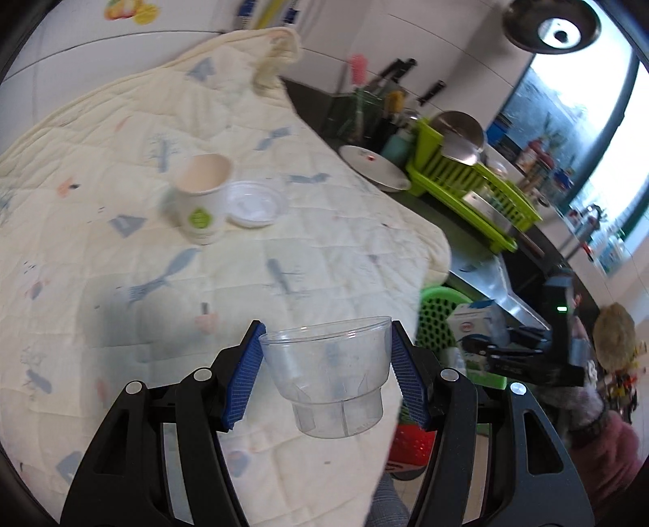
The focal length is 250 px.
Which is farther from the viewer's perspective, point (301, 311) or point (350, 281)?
point (350, 281)

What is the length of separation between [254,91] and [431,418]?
1.672 ft

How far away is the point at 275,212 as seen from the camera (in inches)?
13.36

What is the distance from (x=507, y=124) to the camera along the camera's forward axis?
2.040ft

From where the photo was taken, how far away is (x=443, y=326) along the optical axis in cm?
50.5

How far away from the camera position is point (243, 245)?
284 millimetres

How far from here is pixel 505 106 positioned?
0.610 m

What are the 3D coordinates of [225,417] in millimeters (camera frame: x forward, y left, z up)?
(59, 30, -46)

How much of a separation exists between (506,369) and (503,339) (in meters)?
0.075

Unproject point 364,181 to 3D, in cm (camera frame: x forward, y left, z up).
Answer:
(47.5, -7.5, 16.0)

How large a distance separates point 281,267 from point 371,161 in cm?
45.1

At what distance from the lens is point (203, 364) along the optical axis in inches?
7.23

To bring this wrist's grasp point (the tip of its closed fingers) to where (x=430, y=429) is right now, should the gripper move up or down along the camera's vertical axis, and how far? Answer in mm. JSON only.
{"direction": "down", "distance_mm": 17}

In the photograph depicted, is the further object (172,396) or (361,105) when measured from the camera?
(361,105)

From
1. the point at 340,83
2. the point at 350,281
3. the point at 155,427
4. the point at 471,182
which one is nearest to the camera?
the point at 155,427

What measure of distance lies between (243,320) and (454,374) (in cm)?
19.8

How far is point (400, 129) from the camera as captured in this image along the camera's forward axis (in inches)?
24.07

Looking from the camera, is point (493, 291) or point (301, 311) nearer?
point (301, 311)

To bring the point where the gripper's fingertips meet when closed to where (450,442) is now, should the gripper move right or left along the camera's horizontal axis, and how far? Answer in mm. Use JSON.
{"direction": "right", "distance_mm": 31}

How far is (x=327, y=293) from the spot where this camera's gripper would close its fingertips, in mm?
156

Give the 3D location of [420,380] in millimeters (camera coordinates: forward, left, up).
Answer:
(73, -31, -40)

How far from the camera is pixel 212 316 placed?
216 millimetres

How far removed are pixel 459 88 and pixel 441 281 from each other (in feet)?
2.218

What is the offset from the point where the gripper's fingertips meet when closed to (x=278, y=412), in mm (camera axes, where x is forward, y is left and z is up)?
(52, 41, -93)

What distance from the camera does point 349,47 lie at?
0.481m

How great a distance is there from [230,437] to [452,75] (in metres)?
0.999

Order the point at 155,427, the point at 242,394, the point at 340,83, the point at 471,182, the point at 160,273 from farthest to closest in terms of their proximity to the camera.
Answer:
the point at 340,83 → the point at 471,182 → the point at 160,273 → the point at 242,394 → the point at 155,427
